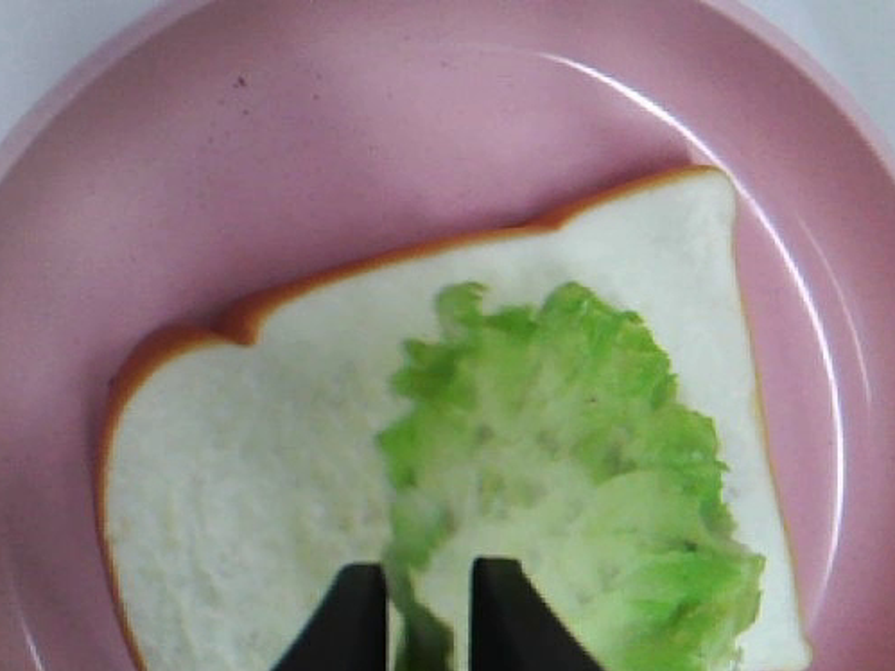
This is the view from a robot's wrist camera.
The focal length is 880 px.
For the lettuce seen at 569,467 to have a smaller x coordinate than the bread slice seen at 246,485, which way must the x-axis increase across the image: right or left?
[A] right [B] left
B
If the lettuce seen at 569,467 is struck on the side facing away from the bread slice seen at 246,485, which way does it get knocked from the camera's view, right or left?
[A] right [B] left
B
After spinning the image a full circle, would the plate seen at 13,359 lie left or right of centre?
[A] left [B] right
A
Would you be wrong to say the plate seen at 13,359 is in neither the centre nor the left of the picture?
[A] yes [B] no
A
